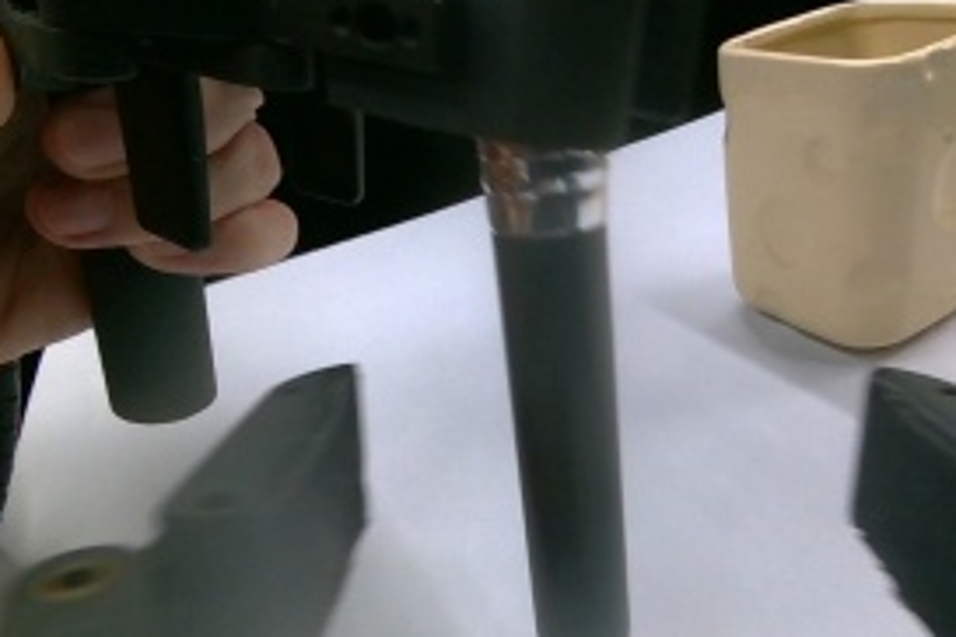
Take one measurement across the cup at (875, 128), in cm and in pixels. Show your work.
True size ≈ 13.6 cm
Opposite edges: (875, 1), (875, 348)
Apparent size = 348 - 1 = 347 px
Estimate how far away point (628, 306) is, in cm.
35.1
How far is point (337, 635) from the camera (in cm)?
22.0
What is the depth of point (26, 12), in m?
0.105
